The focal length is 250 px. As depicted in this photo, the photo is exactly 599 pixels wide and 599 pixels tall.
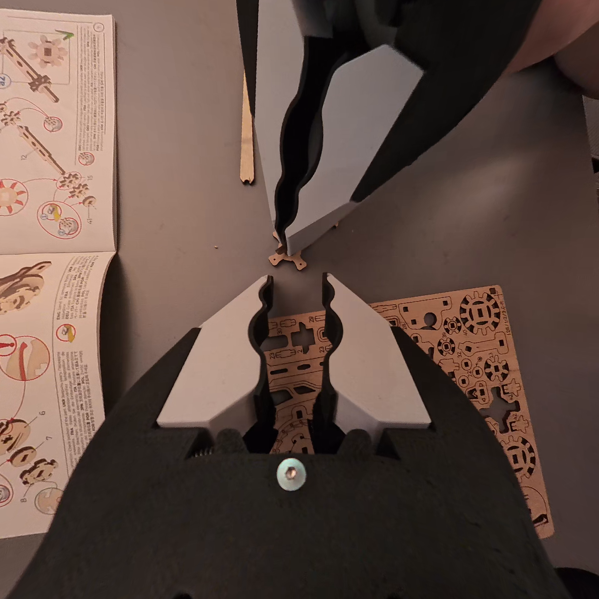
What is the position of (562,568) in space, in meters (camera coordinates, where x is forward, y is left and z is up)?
(0.162, -0.170, -0.174)

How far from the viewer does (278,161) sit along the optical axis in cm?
11.1

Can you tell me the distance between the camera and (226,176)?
0.531 feet

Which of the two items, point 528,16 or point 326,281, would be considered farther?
point 326,281

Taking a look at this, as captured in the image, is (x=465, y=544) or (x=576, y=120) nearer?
(x=465, y=544)

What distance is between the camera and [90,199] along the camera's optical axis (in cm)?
14.7

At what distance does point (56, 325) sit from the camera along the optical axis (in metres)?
0.125

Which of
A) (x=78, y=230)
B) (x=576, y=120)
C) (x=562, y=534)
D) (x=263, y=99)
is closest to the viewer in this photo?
(x=263, y=99)

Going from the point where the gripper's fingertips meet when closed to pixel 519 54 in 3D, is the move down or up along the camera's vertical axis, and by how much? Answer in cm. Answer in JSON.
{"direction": "up", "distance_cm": 6.1}

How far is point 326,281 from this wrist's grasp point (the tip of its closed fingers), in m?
0.033

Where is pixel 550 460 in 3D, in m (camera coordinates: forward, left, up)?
(0.170, -0.170, -0.109)

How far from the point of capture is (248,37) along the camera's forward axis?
91 millimetres

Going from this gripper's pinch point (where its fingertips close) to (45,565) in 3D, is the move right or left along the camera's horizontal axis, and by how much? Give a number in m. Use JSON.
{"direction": "left", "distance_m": 0.042}

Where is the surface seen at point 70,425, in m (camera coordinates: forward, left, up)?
(0.128, 0.116, -0.064)

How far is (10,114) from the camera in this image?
0.483ft

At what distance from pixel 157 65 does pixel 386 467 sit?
0.242 metres

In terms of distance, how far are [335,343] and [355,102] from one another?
83 mm

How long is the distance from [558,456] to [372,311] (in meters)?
0.191

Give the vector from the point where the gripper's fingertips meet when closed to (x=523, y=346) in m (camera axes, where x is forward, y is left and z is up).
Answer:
(0.023, -0.157, -0.047)

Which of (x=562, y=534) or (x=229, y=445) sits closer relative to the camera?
(x=229, y=445)

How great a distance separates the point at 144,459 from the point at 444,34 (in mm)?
118

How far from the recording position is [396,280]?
0.170 meters

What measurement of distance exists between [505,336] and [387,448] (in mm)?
165

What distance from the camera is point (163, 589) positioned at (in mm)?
38

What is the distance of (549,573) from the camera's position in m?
0.042

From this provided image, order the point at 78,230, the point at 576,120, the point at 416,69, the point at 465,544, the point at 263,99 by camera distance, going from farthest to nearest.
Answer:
the point at 576,120, the point at 78,230, the point at 263,99, the point at 416,69, the point at 465,544

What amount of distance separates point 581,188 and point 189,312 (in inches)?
11.93
